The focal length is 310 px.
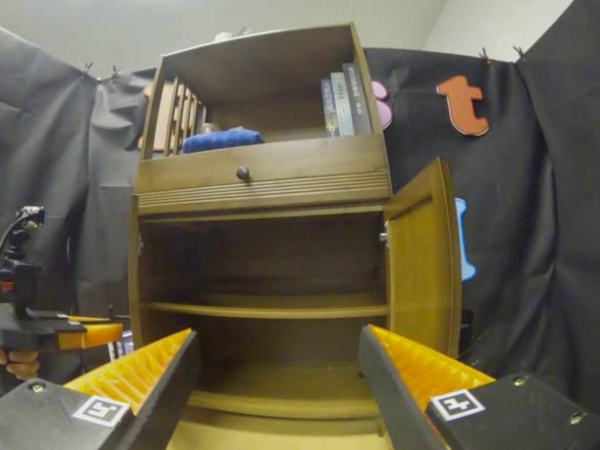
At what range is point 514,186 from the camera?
0.96m

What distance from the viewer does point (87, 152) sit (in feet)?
3.19

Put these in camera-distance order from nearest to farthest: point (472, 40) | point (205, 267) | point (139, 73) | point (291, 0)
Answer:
point (205, 267) → point (139, 73) → point (472, 40) → point (291, 0)

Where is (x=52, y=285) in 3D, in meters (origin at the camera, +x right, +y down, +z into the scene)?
(-0.818, 0.249, 0.756)

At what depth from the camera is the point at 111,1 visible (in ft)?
4.78

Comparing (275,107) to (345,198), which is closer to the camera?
(345,198)

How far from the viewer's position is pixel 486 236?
950 millimetres

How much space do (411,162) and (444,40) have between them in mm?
2038

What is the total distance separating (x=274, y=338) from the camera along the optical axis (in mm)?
960

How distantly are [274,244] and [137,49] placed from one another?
2.65 m

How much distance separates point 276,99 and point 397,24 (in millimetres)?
2223

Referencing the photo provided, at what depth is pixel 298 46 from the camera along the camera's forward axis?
2.757ft

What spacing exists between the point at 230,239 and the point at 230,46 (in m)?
0.76

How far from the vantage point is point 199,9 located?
72.29 inches

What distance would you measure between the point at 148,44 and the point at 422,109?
253.6 cm

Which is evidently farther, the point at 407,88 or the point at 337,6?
the point at 337,6

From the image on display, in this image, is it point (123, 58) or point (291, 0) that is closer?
point (291, 0)

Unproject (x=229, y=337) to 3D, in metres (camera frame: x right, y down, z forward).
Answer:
(-0.237, 0.447, 0.971)

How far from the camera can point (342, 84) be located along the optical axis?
2.586ft

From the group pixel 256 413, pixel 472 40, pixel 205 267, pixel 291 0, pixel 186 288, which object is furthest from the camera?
pixel 291 0

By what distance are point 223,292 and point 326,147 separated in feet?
2.13

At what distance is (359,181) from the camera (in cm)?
61.1

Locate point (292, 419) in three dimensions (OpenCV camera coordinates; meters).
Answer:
(-0.006, 0.577, 0.646)
